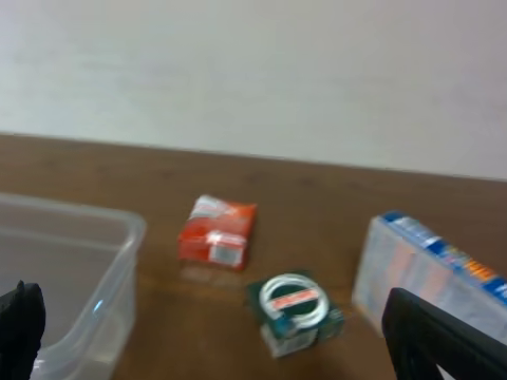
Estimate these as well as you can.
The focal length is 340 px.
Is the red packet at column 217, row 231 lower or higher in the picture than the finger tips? In the picture, the red packet at column 217, row 231 appears higher than the finger tips.
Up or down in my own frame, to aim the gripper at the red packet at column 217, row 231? It's down in the gripper's frame.
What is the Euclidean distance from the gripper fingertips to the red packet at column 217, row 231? It measures 26.5 cm.
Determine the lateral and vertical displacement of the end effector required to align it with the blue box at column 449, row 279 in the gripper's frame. The gripper should go 15.7 cm to the right and 7.9 cm down.
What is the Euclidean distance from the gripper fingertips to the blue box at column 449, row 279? It measures 20.8 cm.
